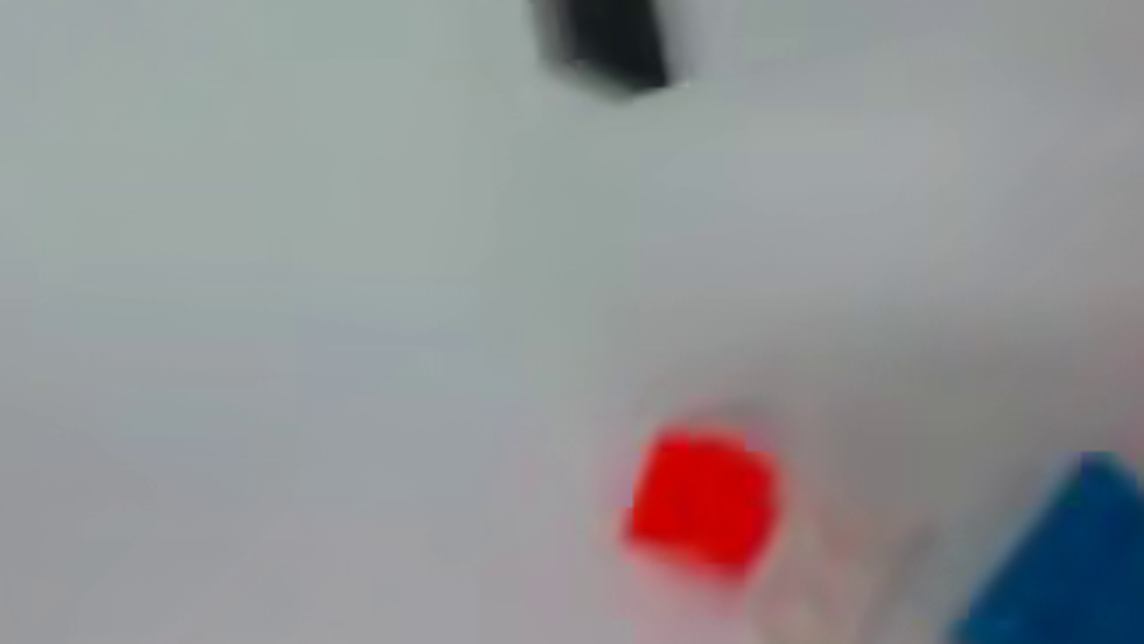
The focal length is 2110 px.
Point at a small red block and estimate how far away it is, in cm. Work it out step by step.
Pixel: (704, 509)
Edges: (645, 475), (776, 526)
Size in pixels = √((776 − 645)² + (526 − 475)²) = 141 px
True size ≈ 1.8 cm
Depth = focal length × true size ÷ size in pixels = 2110 × 1.8 ÷ 141 = 26.9 cm
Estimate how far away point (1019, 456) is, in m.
0.287
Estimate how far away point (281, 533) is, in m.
0.293
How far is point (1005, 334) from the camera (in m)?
0.293
